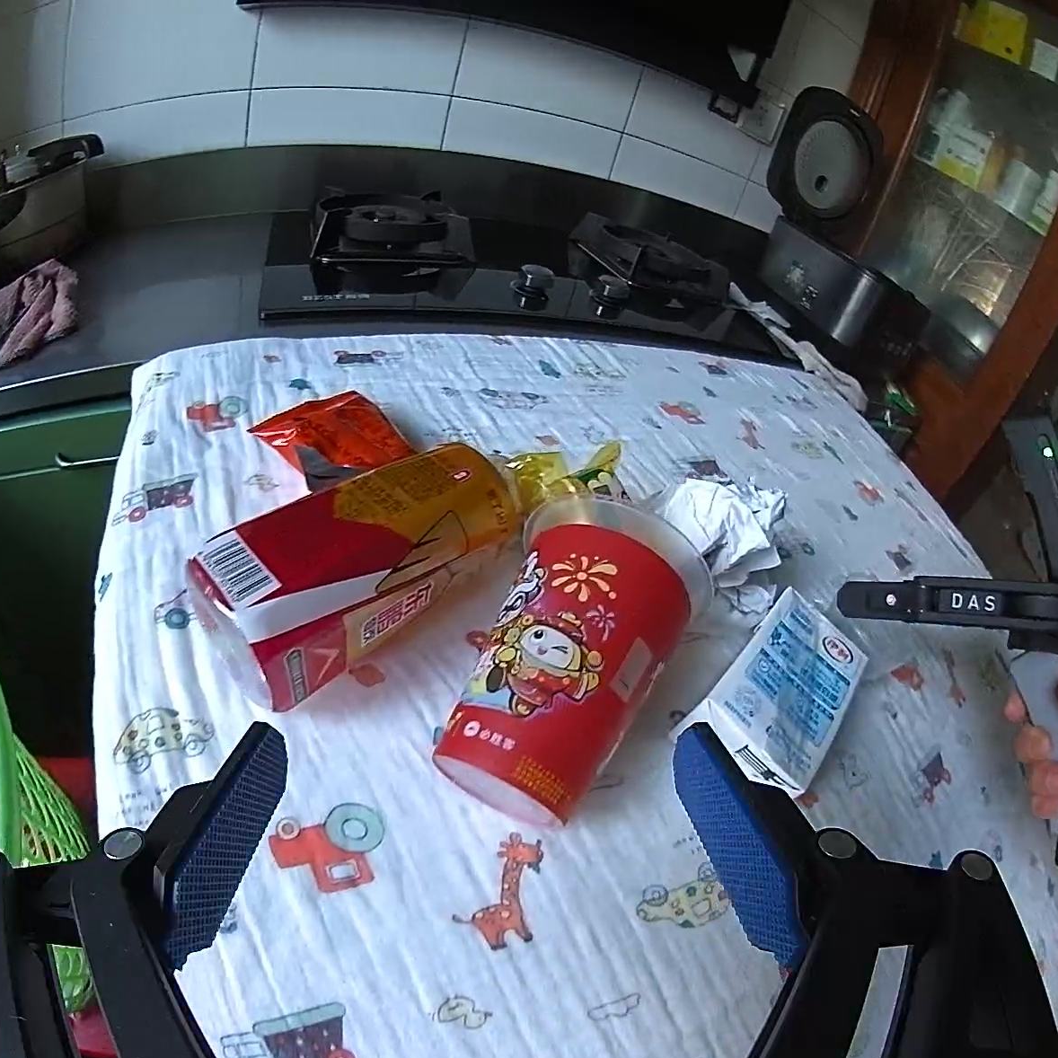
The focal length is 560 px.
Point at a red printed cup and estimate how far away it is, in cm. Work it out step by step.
Pixel: (608, 589)
Edge pixels: (499, 614), (639, 703)
Size in pixels = √((639 − 499)² + (703 − 614)²) = 166 px
Real size ≈ 6.3 cm
Distance from the camera = focal length × real size ÷ size in pixels = 560 × 6.3 ÷ 166 = 21.3 cm
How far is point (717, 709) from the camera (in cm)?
21.6
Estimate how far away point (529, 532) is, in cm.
24.6
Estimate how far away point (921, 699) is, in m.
0.29
